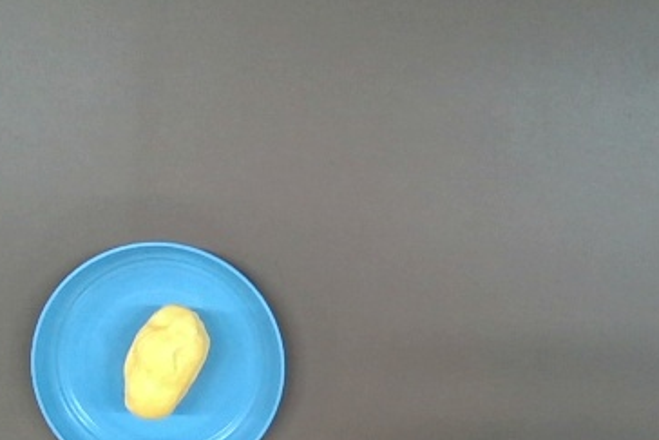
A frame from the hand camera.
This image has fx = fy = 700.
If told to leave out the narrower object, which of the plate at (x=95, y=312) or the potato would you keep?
the plate
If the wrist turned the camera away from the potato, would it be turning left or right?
right
